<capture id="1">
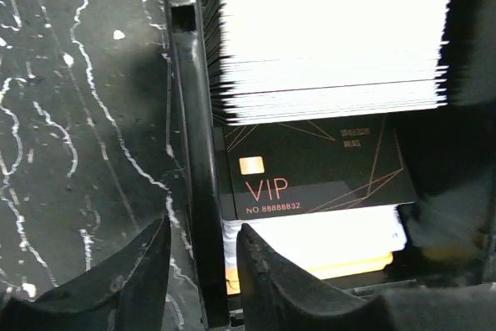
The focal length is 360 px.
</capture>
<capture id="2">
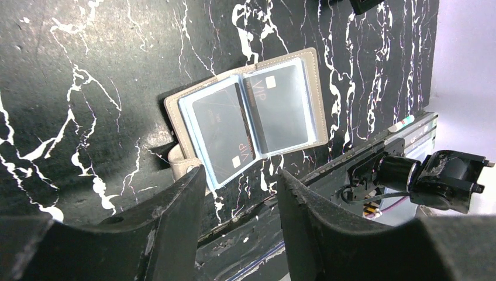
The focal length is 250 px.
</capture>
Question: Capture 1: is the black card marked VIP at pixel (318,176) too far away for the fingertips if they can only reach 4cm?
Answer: Yes

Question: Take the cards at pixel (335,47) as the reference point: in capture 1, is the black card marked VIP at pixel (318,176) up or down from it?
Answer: Down

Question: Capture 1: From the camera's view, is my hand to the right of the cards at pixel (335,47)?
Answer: No

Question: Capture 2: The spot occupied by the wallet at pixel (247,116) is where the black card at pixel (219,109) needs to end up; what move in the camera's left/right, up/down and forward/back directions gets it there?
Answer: Right 2.5cm; down 0.4cm; forward 2.4cm

